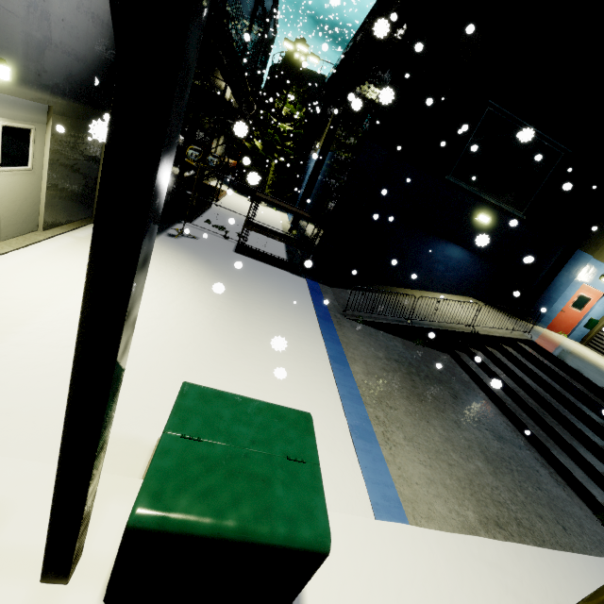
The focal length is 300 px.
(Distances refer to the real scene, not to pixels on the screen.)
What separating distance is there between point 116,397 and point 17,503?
181 centimetres

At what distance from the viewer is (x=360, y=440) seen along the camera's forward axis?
4.82 metres

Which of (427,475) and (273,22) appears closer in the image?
(427,475)

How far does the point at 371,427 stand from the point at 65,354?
473cm

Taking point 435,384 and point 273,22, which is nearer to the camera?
point 435,384

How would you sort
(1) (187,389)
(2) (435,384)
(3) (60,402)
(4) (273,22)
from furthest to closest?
(4) (273,22), (2) (435,384), (3) (60,402), (1) (187,389)

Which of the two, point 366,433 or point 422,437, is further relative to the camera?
point 422,437

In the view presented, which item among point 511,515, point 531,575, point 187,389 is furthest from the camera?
point 511,515

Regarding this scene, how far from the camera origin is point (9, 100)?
4.80 meters

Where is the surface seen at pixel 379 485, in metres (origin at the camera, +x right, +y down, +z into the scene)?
(1.08, 2.55, 4.19)

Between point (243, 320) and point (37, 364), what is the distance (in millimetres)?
3594

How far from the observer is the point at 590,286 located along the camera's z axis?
1356 cm

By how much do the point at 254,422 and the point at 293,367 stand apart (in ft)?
10.1

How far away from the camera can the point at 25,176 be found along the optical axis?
562cm

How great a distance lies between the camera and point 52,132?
5.80 m

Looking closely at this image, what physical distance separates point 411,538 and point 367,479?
809 mm

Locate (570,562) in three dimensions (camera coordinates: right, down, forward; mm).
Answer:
(3719, 3602, 4184)

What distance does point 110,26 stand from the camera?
6.41 metres

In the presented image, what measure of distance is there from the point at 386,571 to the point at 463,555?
1.23 meters

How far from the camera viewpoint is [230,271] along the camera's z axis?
8.96 metres

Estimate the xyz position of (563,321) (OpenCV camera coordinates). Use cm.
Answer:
(1236, 91, 1426)

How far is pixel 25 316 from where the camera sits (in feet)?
14.2

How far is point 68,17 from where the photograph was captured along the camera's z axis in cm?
525
